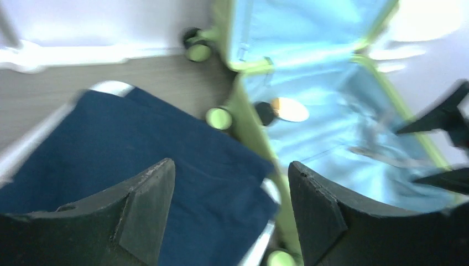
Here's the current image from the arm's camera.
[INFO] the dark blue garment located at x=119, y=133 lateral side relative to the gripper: left
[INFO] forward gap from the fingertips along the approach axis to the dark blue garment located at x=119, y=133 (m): 0.116
